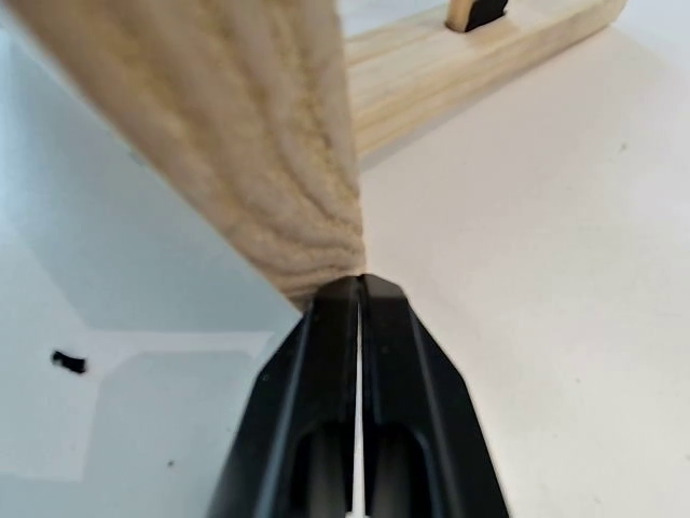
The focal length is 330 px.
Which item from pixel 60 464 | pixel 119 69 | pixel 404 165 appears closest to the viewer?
pixel 119 69

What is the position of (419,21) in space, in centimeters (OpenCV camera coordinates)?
(3.0, -10.9, 14.2)

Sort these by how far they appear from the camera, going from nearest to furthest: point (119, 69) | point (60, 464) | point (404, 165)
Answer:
1. point (119, 69)
2. point (60, 464)
3. point (404, 165)

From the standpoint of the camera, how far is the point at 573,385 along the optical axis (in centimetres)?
9.6

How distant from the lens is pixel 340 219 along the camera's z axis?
82mm

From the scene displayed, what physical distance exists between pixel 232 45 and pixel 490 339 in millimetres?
98

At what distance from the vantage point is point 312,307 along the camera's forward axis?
0.243 feet

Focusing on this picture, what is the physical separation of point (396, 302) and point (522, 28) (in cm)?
14.8

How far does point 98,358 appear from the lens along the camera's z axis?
96mm

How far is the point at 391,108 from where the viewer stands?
0.124 metres

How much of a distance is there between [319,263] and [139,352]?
2.37 inches

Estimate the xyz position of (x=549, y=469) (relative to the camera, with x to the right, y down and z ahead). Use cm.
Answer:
(5.2, 5.2, 8.6)

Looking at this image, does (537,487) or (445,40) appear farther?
(445,40)

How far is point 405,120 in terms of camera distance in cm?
13.2

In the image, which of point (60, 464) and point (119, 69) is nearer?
point (119, 69)

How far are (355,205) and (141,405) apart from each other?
8.0cm

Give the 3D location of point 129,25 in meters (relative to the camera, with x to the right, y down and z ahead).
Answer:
(-0.036, -0.040, 0.053)

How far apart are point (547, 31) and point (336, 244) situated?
0.153 meters

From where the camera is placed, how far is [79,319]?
0.331ft

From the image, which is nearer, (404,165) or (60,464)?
(60,464)

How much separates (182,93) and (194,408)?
7.7cm

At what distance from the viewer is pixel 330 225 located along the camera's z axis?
8.0cm

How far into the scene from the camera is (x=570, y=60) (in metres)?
0.164
